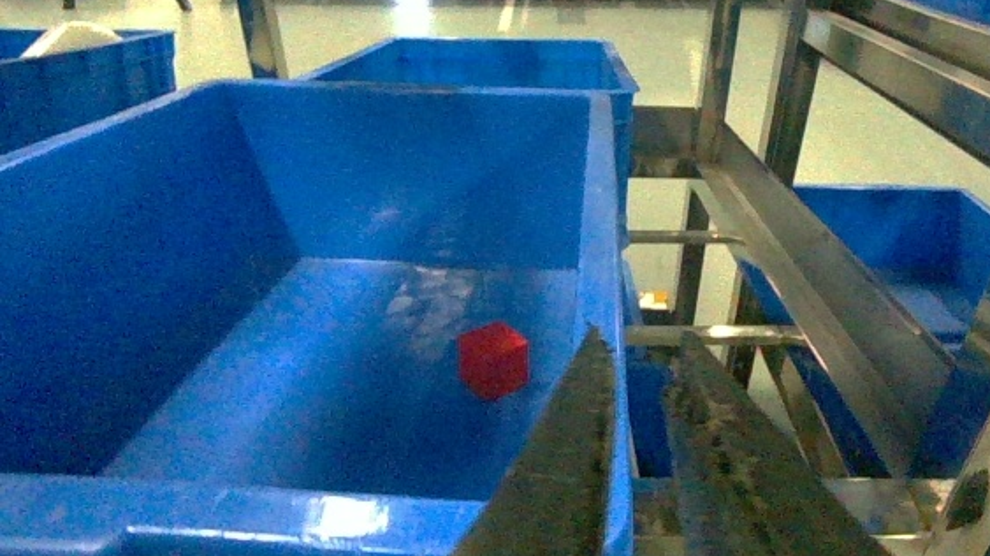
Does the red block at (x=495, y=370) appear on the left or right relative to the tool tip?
left
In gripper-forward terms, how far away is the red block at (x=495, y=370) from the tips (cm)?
It's 27.5 cm.
